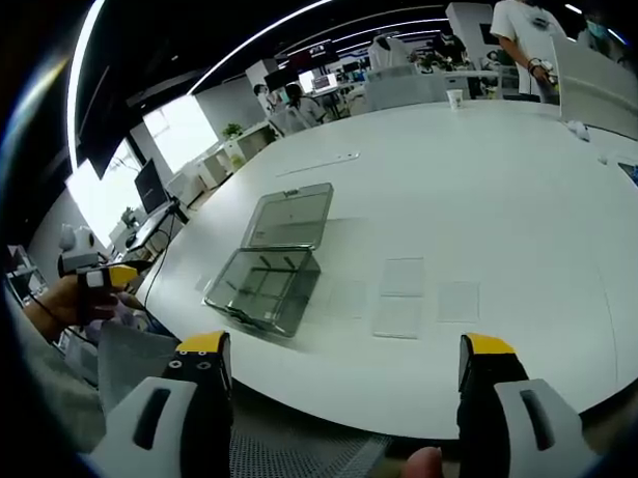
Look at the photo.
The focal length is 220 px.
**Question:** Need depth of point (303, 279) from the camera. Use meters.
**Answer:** 0.276 m

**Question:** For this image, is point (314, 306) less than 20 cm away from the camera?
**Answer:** No

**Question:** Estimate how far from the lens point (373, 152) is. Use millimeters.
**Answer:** 570 mm

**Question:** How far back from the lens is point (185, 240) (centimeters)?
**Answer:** 71.3 cm

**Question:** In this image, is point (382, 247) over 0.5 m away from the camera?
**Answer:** No

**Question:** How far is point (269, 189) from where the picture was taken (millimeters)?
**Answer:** 678 mm

